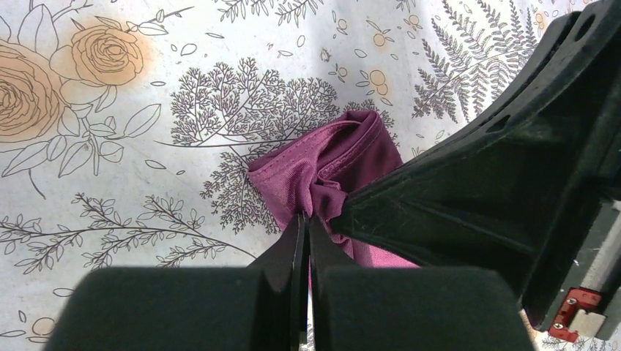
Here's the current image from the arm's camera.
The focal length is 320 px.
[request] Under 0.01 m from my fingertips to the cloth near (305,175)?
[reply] no
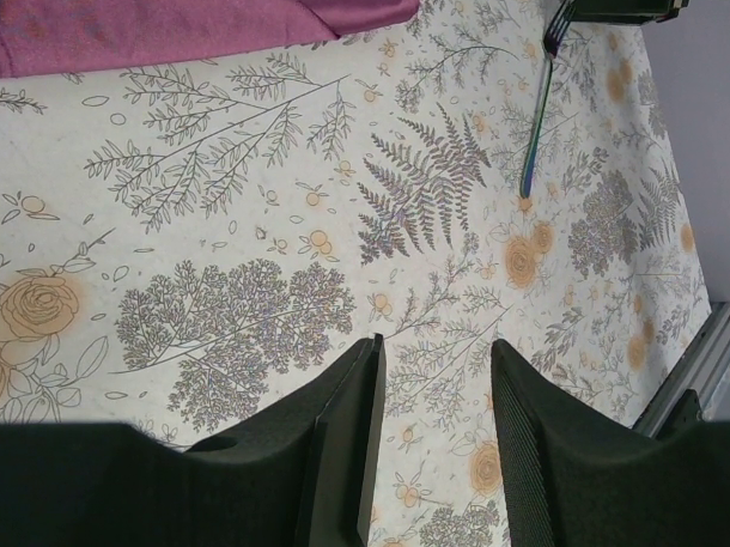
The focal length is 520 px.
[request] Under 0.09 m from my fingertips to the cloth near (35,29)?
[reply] no
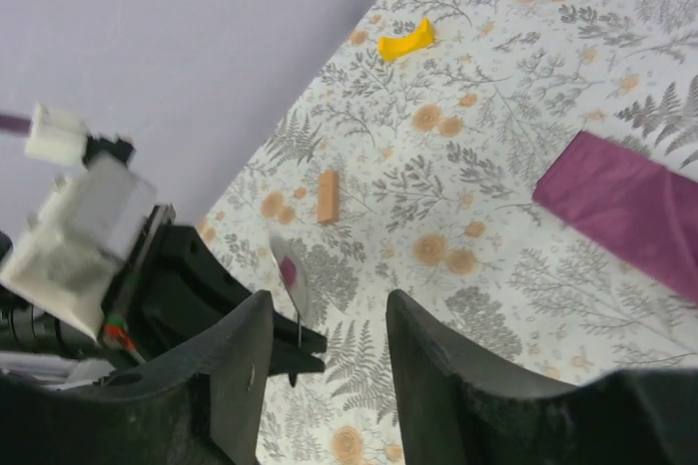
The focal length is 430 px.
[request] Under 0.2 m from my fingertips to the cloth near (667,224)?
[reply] no
